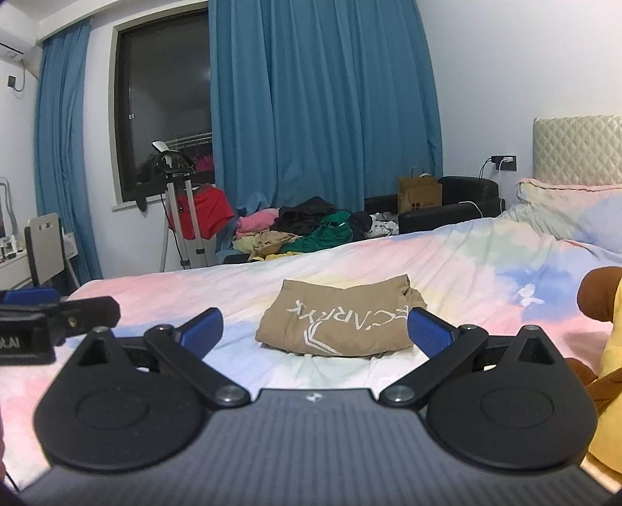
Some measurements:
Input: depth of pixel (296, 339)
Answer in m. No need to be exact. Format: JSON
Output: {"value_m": 0.42}
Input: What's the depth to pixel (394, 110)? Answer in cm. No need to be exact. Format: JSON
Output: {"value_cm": 172}
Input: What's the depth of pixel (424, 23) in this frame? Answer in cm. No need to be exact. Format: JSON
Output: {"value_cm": 151}
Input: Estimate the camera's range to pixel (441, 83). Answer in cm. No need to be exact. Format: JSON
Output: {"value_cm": 160}
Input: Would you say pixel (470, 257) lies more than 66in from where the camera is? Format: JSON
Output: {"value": false}
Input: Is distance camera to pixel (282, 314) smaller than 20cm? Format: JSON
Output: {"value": false}
